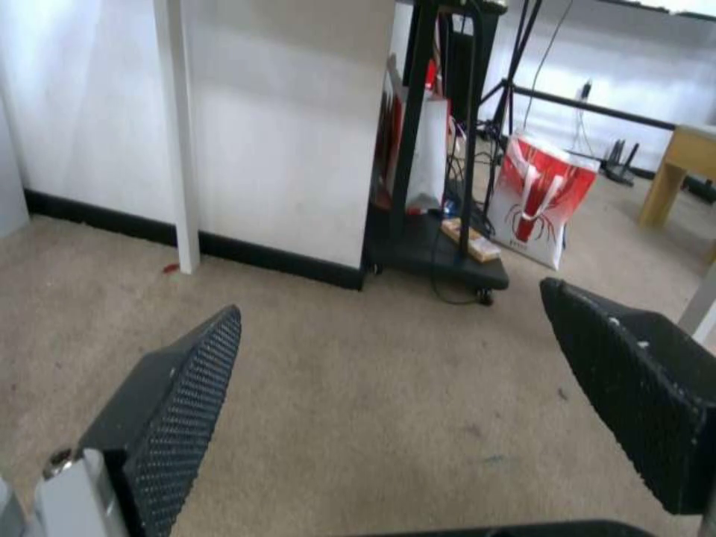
> I want to know how far the point at (370,448) is from the camera. Use a full sentence.
The distance between the camera and the point at (370,448) comes out to 62.0 cm.
> What is the depth separation between the point at (523,252) and the point at (682,53), the farther of the two? Use a full sentence.
The depth gap between the point at (523,252) and the farther point at (682,53) is 117.4 cm.
> distance camera the point at (277,414)
Use a full sentence.
From the lens, the point at (277,414) is about 63.9 cm away.
> Compute the norm of the vector from the point at (370,448) to the point at (682,29). Use a full sentence.
The distance from the point at (370,448) to the point at (682,29) is 317.9 cm.
> Pick the farther one: the point at (163,45) or the point at (682,29). Use a full sentence.
Of the pair the point at (163,45) and the point at (682,29), the one farther out is the point at (682,29).
> is the camera less than 72 cm away from the point at (392,121)
No.
